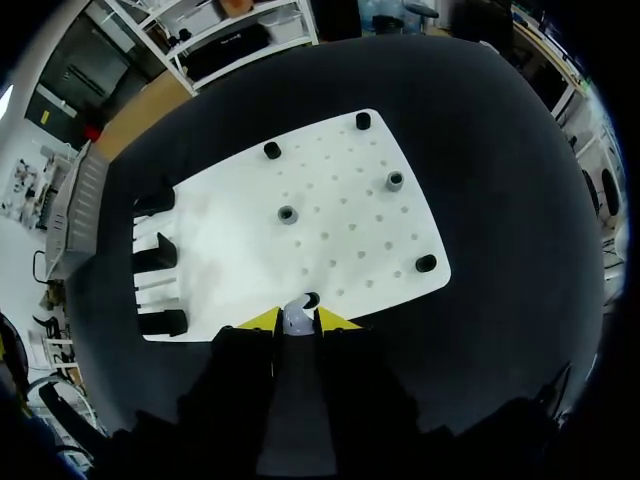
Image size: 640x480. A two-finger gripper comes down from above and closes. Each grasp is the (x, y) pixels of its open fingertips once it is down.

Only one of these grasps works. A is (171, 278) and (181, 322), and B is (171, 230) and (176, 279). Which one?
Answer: B

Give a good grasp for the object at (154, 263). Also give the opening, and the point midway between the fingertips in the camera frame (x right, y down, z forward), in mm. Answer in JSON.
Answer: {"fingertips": [[153, 239], [158, 287]], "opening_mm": 49, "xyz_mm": [-149, 29, 169]}

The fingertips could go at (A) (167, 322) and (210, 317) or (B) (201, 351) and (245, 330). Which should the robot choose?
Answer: A

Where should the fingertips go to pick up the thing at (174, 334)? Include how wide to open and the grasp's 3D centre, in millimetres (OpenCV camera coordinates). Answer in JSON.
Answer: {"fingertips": [[164, 303], [209, 342]], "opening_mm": 61, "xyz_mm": [-103, 75, 146]}

